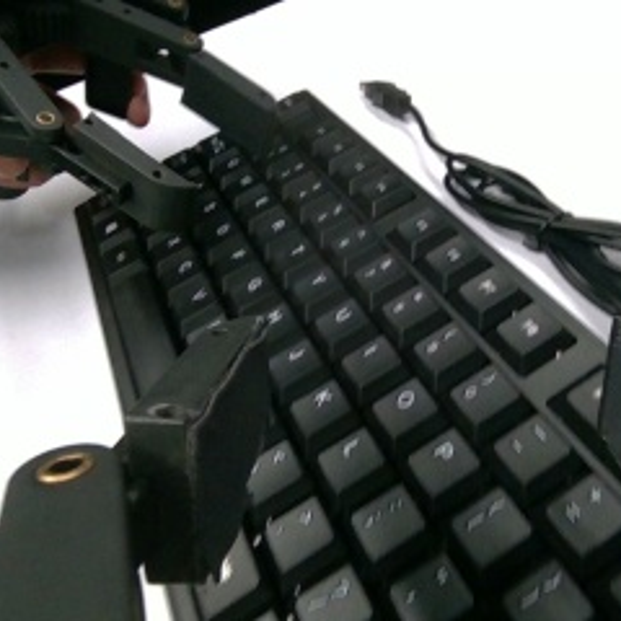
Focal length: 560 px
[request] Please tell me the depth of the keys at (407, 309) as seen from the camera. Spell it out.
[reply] seventeen centimetres
